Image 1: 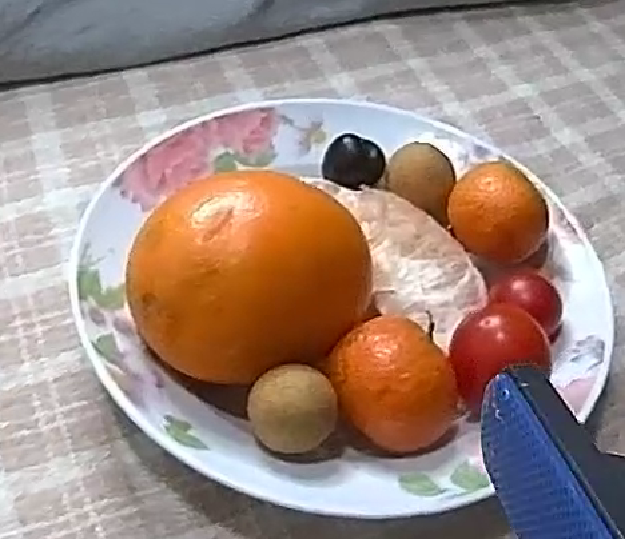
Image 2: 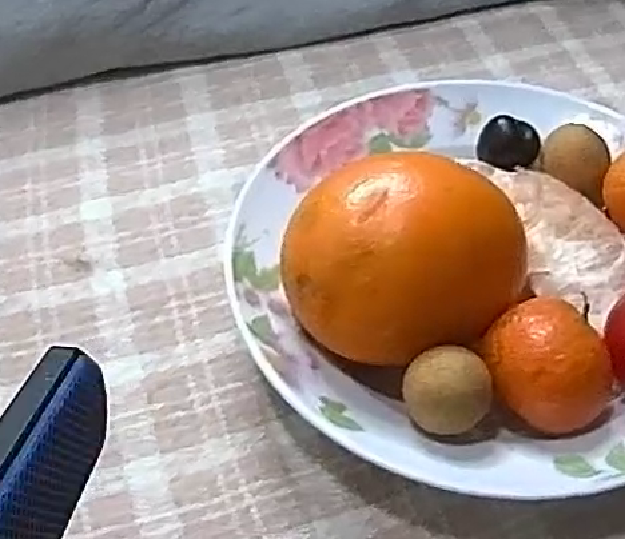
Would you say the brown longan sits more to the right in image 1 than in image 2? no
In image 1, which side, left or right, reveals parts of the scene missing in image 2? right
